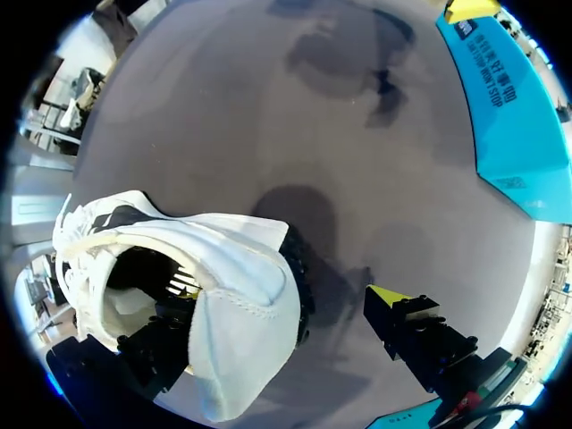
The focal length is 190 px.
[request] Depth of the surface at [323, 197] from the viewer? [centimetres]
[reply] 14.6 centimetres.
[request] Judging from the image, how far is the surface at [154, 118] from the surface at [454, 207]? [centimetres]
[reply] 34.0 centimetres.
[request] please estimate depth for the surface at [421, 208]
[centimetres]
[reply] 14.6 centimetres.
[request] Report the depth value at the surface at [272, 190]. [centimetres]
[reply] 14.6 centimetres.
